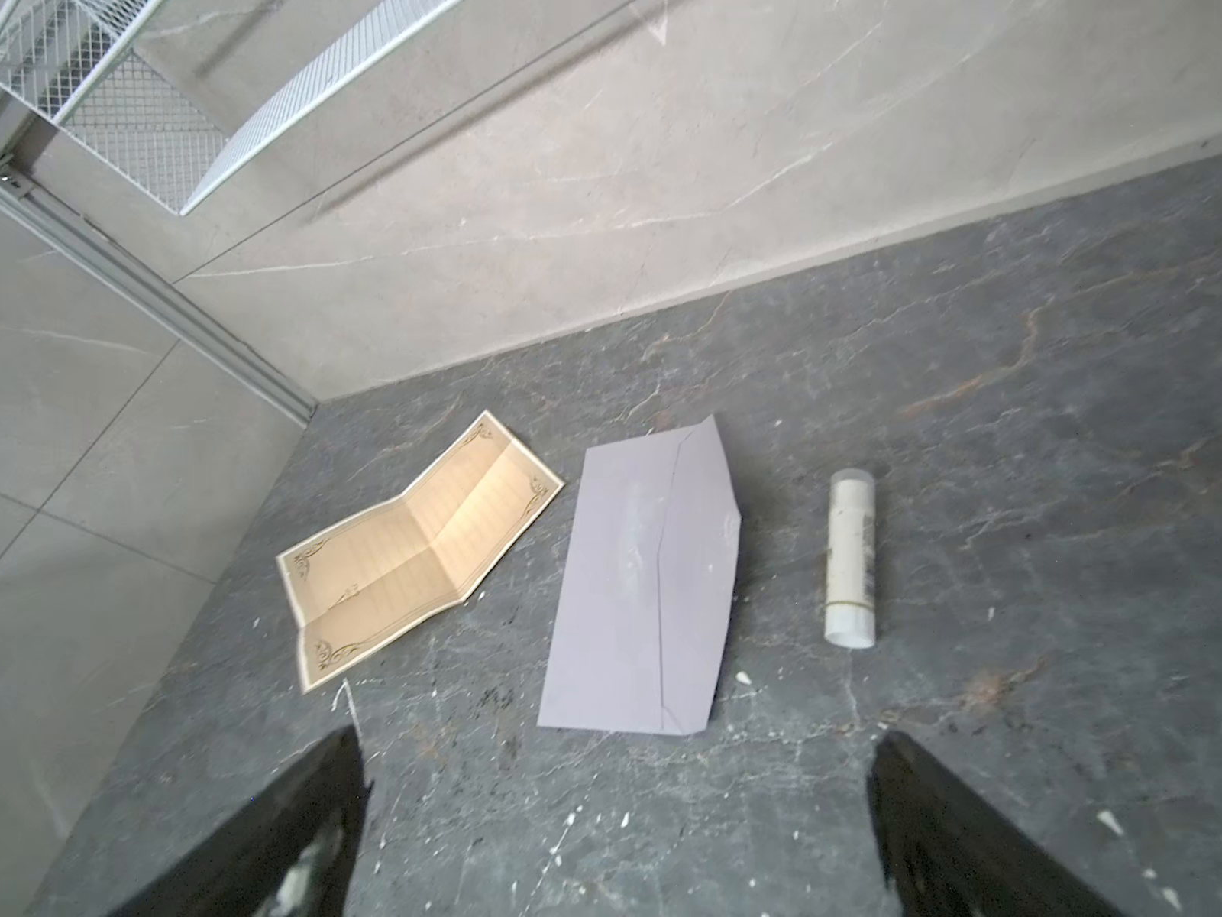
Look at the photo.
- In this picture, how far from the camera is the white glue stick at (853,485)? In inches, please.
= 12.4
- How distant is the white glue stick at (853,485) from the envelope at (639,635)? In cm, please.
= 16.7
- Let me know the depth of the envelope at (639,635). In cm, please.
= 35.4
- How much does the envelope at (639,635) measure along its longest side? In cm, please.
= 21.6
